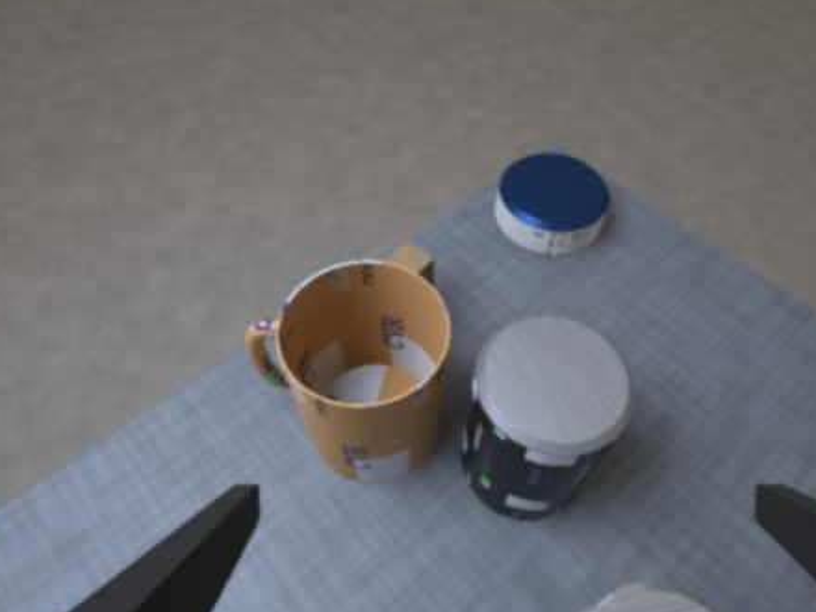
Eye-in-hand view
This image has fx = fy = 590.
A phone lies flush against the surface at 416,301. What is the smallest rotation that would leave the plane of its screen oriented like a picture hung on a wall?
0°

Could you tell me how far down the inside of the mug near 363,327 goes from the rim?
11 centimetres

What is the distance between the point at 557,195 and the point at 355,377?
20 centimetres

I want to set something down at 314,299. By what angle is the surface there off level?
90°

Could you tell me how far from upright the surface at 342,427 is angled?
1°

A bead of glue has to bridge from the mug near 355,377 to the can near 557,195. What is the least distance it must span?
14 centimetres

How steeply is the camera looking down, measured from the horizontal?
55°

